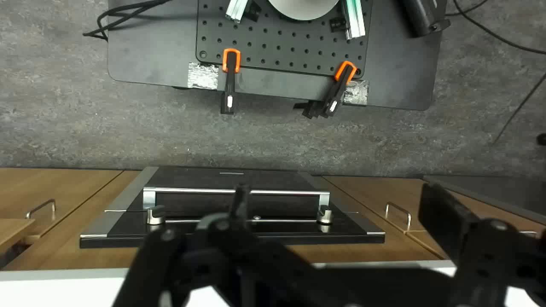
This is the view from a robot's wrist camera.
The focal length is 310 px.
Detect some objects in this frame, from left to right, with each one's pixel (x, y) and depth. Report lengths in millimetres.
1. wooden drawer: [23, 190]; 904 mm
2. wooden cabinet: [59, 249]; 573 mm
3. orange black clamp: [231, 56]; 529 mm
4. black perforated plate: [274, 41]; 546 mm
5. orange black clamp: [333, 100]; 560 mm
6. wooden drawer: [396, 200]; 969 mm
7. wooden cabinet: [396, 201]; 969 mm

